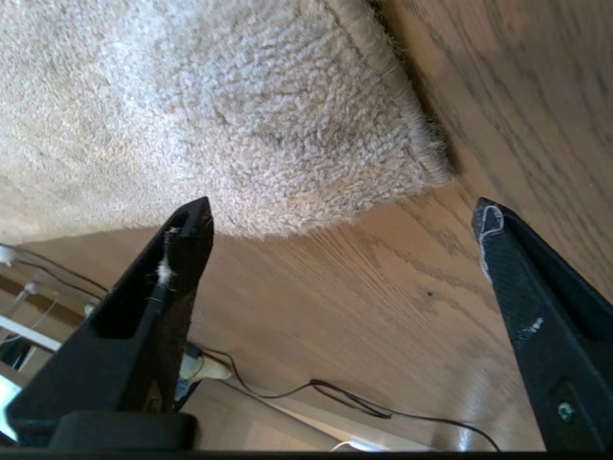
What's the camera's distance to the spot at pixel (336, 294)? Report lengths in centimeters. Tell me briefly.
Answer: 40.7 centimetres from the camera.
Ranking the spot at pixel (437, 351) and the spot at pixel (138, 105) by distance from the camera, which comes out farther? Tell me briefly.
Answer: The spot at pixel (437, 351), by depth.
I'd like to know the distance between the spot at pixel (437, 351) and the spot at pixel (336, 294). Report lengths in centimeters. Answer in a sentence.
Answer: I get 13.5 centimetres.
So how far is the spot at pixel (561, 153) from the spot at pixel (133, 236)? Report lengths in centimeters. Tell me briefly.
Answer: roughly 44.2 centimetres
